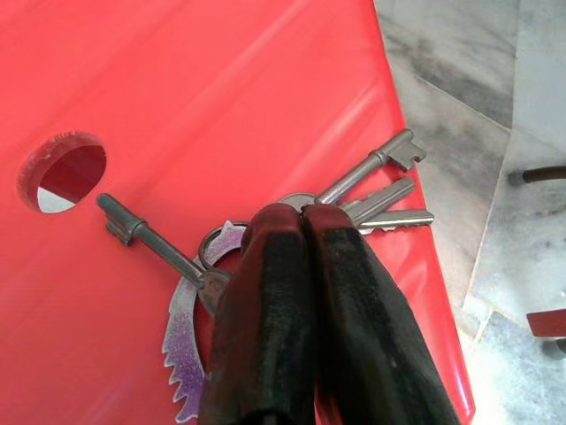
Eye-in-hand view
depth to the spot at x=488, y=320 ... 538 mm
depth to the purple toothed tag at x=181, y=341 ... 98 mm
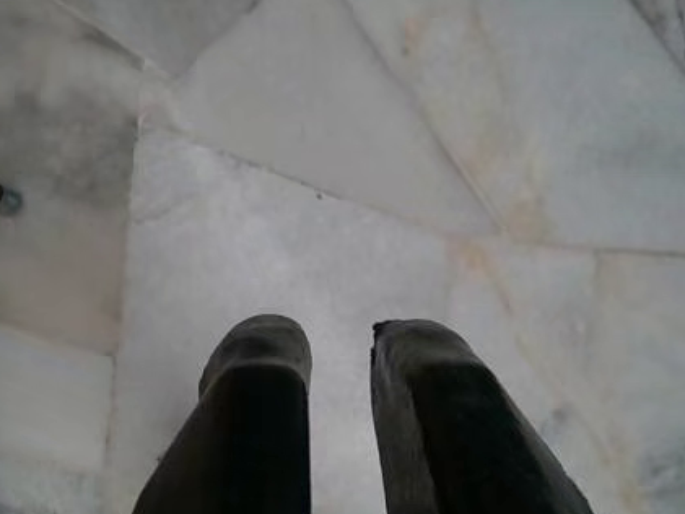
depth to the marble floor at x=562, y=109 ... 696 mm
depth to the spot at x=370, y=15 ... 683 mm
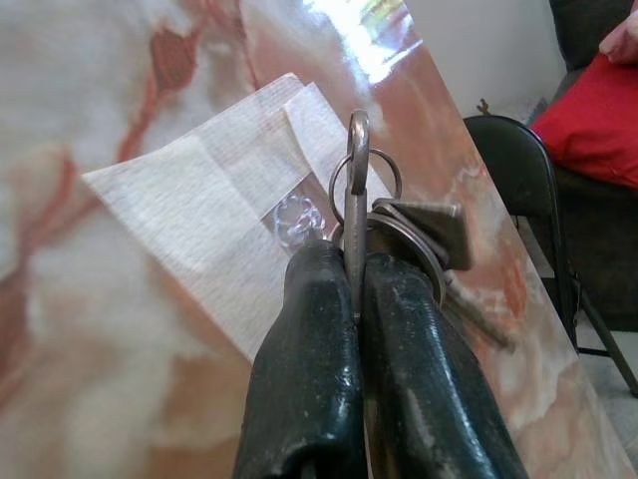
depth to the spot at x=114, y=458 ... 90 mm
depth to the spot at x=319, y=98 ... 160 mm
